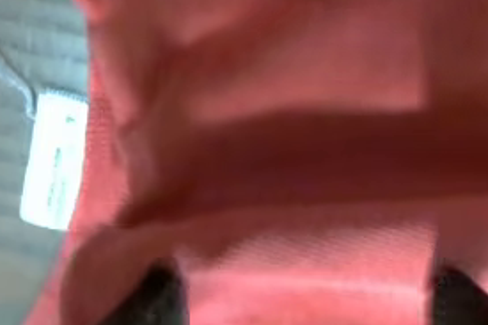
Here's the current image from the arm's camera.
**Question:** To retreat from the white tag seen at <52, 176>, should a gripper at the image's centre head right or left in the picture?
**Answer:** right

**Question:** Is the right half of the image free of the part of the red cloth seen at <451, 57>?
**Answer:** no

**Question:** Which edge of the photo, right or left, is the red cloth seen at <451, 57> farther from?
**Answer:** left

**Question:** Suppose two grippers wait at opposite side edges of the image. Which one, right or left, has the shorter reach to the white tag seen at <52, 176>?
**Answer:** left

